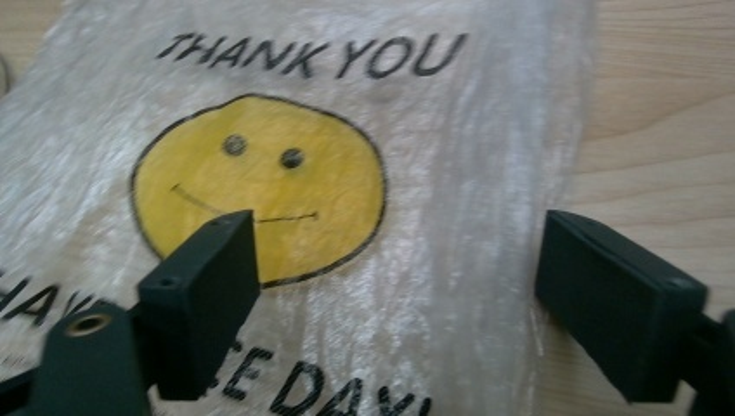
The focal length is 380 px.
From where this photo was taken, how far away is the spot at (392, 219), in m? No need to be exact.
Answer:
Approximately 0.10 m.
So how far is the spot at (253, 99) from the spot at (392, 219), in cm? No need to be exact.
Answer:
Somewhere around 8 cm.
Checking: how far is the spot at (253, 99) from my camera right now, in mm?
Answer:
That's 141 mm.
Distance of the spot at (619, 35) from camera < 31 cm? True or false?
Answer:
true
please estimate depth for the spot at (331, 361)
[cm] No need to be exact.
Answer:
About 9 cm.
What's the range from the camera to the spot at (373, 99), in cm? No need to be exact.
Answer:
Approximately 13 cm.
